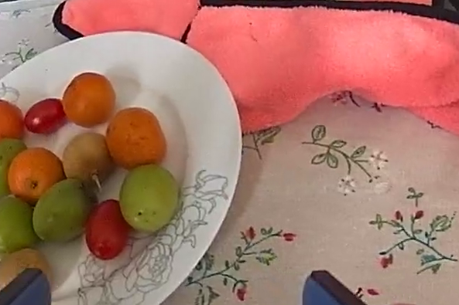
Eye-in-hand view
Operator: Please determine how far apart the green fruit near (149, 196) and the pink towel near (412, 45) are. [centimetres] Answer in a sentence.
Robot: The distance separating the green fruit near (149, 196) and the pink towel near (412, 45) is roughly 14.5 cm.
Operator: Jaw opening for the green fruit near (149, 196), in centimetres? Tell me briefly.
Robot: For the green fruit near (149, 196), the width is 2.8 cm.
Operator: Using depth, how far is the white plate near (158, 74) from the small red tomato near (106, 231), in centimetres? Answer in a sentence.
Robot: The small red tomato near (106, 231) lies at a distance from the white plate near (158, 74) of about 10.6 cm.
